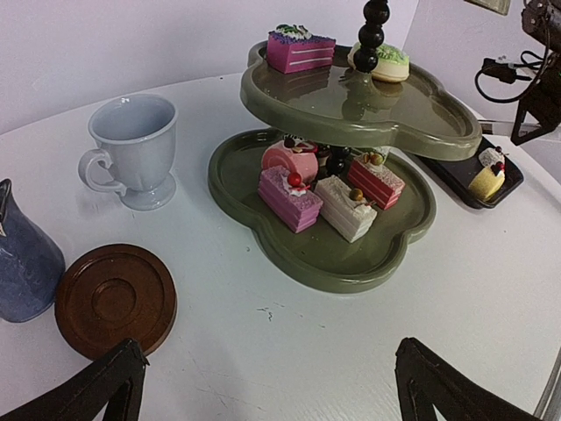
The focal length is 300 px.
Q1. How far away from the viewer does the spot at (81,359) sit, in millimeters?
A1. 182

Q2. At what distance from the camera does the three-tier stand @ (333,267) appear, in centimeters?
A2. 27.2

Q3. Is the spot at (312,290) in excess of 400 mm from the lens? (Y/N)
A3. N.

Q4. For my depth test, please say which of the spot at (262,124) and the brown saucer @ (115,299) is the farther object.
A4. spot at (262,124)

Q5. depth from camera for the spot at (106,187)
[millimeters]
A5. 245

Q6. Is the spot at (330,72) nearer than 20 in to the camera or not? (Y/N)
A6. Y.

